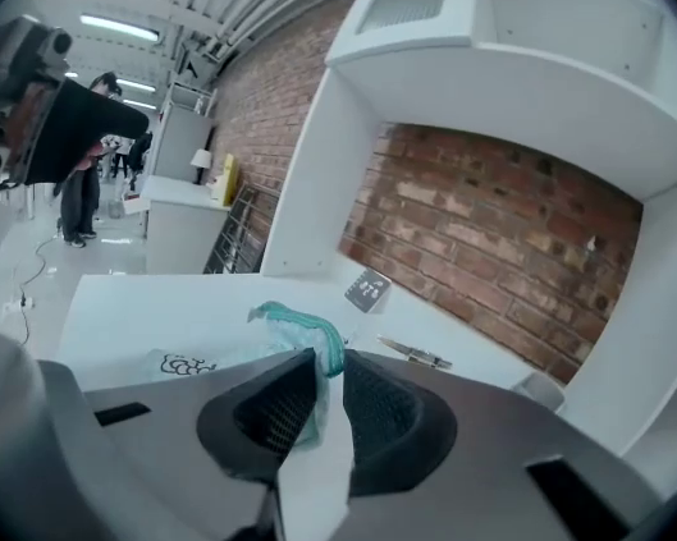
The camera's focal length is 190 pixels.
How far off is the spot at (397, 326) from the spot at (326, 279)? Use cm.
23.6cm
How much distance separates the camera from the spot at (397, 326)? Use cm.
Somewhere near 45.8cm.
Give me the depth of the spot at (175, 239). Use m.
Estimated at 0.903m.
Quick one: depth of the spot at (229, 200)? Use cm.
That's 110.9cm.
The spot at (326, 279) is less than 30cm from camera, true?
no
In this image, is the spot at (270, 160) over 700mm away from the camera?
yes
